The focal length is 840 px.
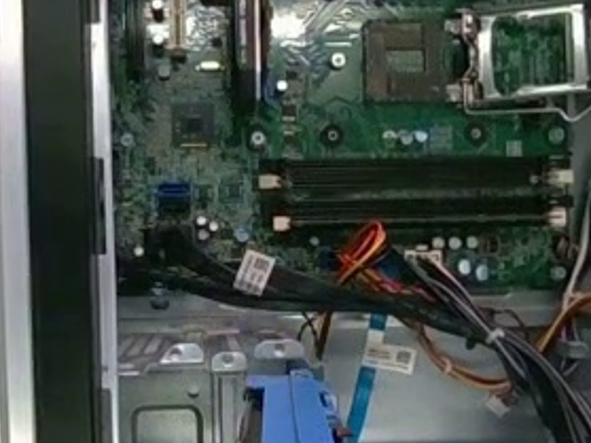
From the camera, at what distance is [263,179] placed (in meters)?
0.414

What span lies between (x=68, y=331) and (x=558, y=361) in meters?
0.265

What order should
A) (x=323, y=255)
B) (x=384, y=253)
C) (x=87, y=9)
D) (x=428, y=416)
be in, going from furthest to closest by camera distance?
(x=428, y=416)
(x=323, y=255)
(x=384, y=253)
(x=87, y=9)

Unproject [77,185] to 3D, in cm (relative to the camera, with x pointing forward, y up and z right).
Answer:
(26.9, 1.1, -7.0)

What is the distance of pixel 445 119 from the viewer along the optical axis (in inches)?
17.52

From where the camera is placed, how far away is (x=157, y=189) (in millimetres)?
420

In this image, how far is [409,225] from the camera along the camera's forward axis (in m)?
0.431

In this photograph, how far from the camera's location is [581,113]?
1.423 feet

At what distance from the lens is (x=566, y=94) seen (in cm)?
43.8

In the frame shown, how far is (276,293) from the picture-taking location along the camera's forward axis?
0.361 metres

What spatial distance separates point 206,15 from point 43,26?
0.548 feet

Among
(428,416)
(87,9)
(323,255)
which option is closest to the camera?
(87,9)

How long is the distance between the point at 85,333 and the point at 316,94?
213 millimetres

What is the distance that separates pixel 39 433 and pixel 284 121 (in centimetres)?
22.3

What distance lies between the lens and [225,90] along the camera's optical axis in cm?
43.3

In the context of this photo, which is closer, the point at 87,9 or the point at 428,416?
the point at 87,9

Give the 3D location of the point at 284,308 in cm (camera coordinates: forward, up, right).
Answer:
(36.9, -3.9, -0.5)

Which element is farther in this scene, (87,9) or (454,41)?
(454,41)

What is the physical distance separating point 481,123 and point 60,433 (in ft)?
0.912

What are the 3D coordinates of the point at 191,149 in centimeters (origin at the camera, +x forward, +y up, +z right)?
(42.9, 3.6, -5.3)

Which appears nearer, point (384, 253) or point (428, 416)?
point (384, 253)

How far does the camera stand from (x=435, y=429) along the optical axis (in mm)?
455

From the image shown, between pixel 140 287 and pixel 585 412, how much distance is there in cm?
21.6
